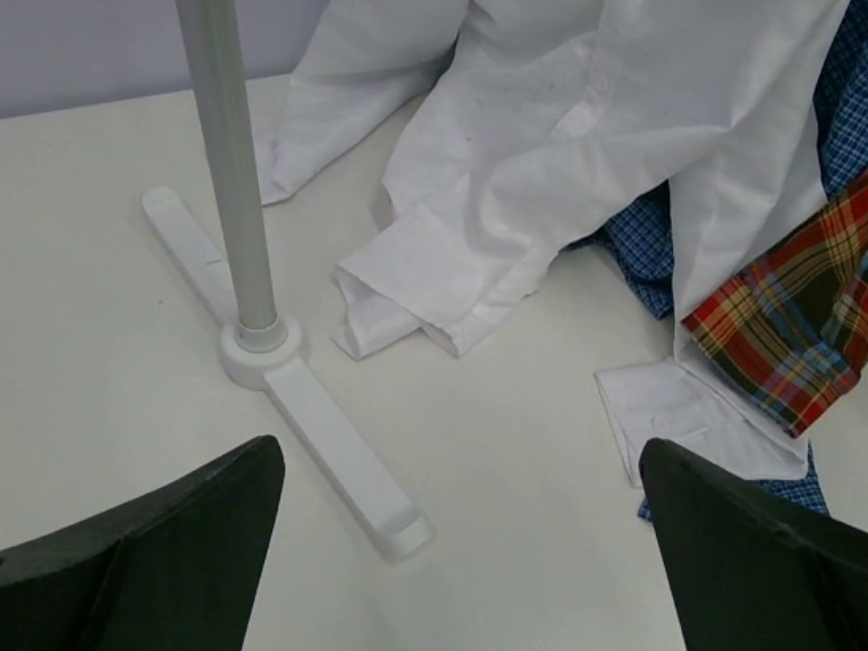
> Where should a robot be, left or right of the plaid shirt at [794, 328], to pull it away from the side edge of the picture it's nearest?
Left.
> Drag the plaid shirt at [794, 328] horizontally toward the nearest side edge of the frame. Which of its sides is at the front, right or left?
Right.
